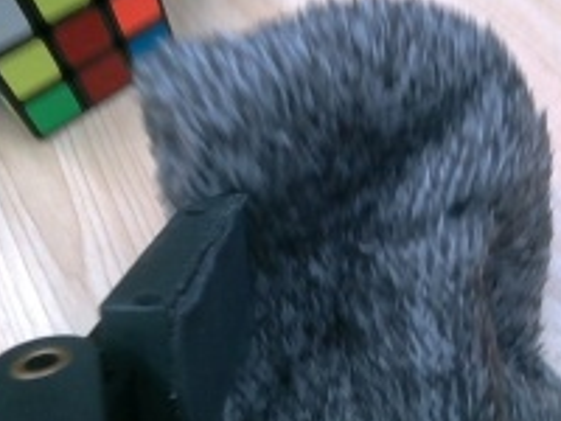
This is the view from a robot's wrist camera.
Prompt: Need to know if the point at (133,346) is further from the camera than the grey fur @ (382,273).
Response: No.

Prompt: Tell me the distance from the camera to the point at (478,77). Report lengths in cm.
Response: 11.3

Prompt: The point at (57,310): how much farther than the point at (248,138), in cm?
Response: 7.9

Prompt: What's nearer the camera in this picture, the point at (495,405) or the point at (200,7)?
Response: point at (495,405)

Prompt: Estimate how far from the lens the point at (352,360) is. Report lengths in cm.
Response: 10.9

